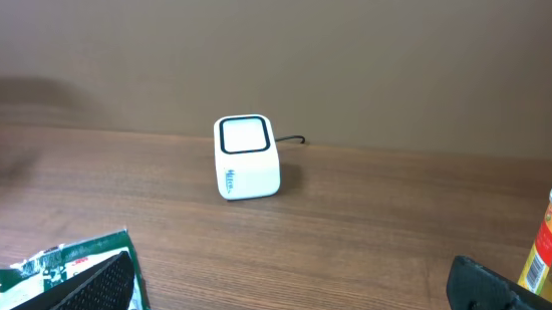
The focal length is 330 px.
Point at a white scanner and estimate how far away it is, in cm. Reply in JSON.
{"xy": [248, 171], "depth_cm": 45.6}
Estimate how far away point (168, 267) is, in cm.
35.4
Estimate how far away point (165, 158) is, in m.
0.599
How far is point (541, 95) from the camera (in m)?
0.525
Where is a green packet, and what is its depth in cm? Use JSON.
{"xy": [9, 286], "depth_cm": 32.8}
